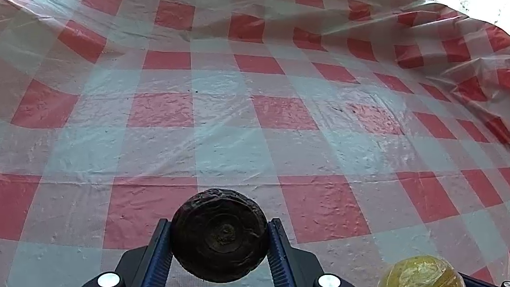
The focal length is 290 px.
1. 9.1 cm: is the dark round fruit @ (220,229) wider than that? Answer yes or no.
no
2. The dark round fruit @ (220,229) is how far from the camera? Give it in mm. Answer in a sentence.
The dark round fruit @ (220,229) lies at roughly 110 mm from the camera.
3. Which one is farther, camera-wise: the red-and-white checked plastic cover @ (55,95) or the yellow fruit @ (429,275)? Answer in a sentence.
From the camera's viewpoint, the farther of the red-and-white checked plastic cover @ (55,95) and the yellow fruit @ (429,275) is the red-and-white checked plastic cover.
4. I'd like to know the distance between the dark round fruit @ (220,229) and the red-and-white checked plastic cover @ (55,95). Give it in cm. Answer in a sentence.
As the crow flies, the dark round fruit @ (220,229) to the red-and-white checked plastic cover @ (55,95) is 22.7 cm.
